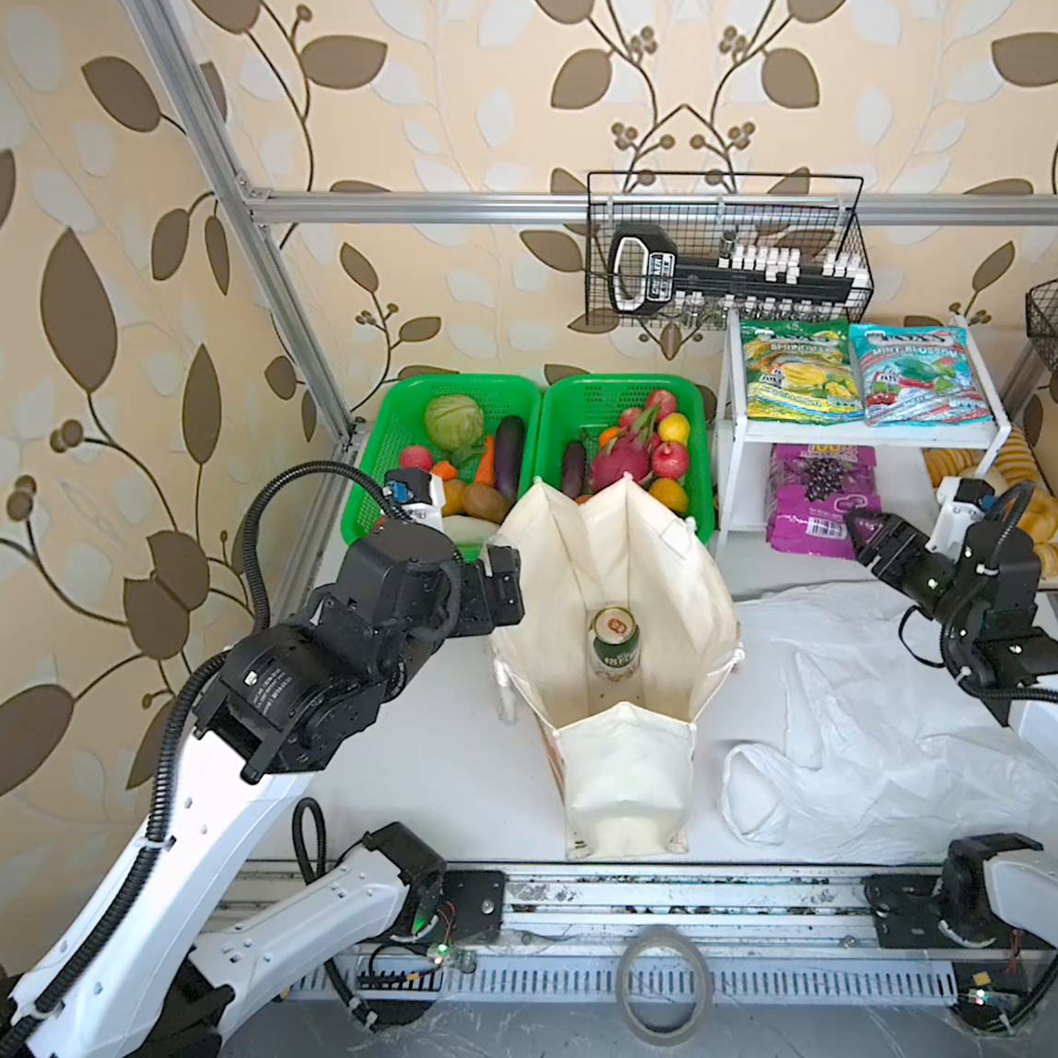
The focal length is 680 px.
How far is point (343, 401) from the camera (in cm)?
122.4
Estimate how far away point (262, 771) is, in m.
0.386
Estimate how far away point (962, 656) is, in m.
0.619
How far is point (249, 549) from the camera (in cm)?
51.7
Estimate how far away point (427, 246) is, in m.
0.991
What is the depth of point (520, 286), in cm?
103.7
